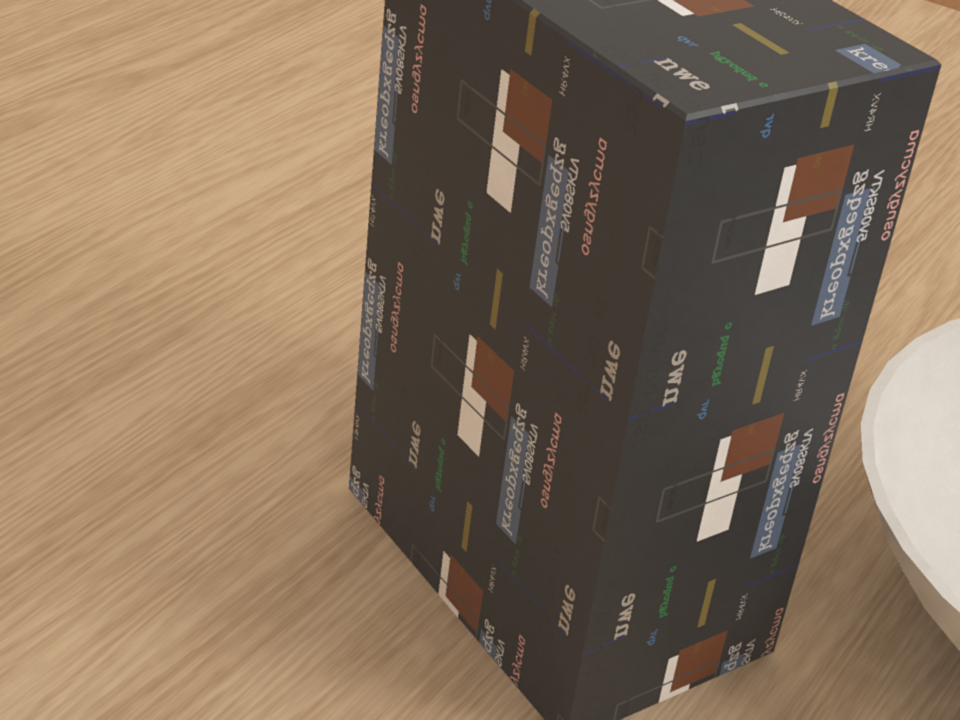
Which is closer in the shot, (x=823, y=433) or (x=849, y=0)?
(x=823, y=433)

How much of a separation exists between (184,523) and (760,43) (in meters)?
0.19

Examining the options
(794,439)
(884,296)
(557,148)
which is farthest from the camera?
(884,296)

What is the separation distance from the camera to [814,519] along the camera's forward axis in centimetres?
44.0

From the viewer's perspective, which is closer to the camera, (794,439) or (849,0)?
(794,439)

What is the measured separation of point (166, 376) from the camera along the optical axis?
46.2 centimetres

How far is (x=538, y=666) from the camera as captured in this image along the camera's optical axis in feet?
1.20

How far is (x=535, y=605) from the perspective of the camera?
14.22 inches

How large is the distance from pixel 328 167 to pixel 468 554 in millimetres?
224

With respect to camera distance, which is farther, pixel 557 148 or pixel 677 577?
pixel 677 577

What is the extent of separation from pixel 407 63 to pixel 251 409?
0.14 meters

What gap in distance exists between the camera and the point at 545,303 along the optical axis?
1.076ft

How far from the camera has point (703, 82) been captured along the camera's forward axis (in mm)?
289

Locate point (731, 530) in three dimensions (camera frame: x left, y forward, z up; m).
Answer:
(-0.054, 0.355, -0.037)

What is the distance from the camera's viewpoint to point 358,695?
372 mm

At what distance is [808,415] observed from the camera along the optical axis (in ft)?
1.14

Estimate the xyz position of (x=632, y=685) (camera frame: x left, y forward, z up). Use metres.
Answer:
(-0.034, 0.368, -0.072)

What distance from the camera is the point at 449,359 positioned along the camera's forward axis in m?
0.37

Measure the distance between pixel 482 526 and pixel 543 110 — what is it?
0.344 feet

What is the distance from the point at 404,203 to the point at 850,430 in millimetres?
173

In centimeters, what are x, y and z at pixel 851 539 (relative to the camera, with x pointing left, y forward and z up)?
(-9.8, 43.5, -4.7)

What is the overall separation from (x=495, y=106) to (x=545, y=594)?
106mm

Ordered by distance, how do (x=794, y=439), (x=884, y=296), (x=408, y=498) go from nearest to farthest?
1. (x=794, y=439)
2. (x=408, y=498)
3. (x=884, y=296)
